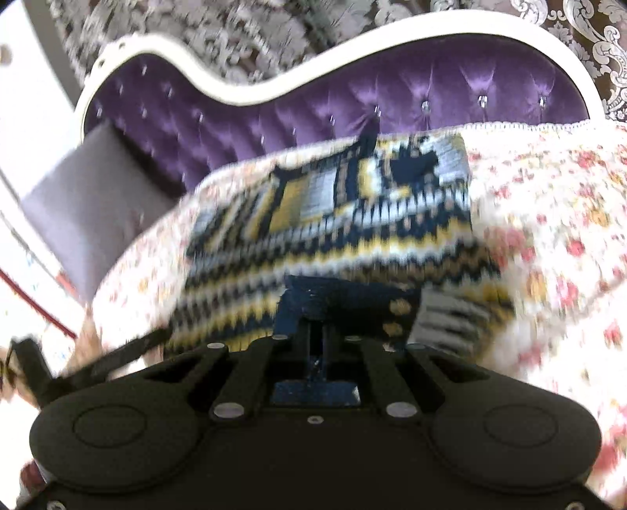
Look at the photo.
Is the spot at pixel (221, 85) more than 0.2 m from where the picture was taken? yes
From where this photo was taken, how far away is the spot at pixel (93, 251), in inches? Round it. ~22 in
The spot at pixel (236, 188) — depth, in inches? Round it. ~23 in
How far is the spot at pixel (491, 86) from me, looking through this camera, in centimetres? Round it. ~32 cm
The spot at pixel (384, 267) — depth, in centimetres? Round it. ~26 cm
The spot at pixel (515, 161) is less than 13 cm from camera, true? no
